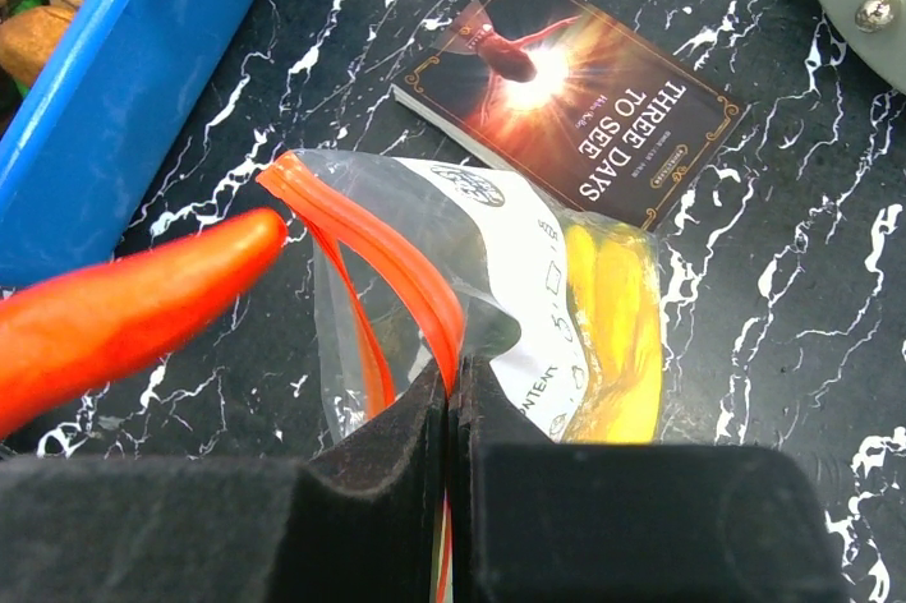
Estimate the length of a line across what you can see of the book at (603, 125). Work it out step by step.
True size ≈ 20.6 cm
Edge pixels: (451, 24), (689, 183)
Size in pixels = √((689 - 451)² + (183 - 24)²) = 286 px
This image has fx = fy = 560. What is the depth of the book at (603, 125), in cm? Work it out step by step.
Distance = focal length · true size / size in pixels = 560 · 20.6 / 286 = 40.3 cm
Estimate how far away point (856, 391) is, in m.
0.350
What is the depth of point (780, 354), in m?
0.358
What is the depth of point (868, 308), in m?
0.360
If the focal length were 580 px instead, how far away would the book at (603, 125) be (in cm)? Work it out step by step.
Distance = focal length · true size / size in pixels = 580 · 20.6 / 286 = 41.8 cm
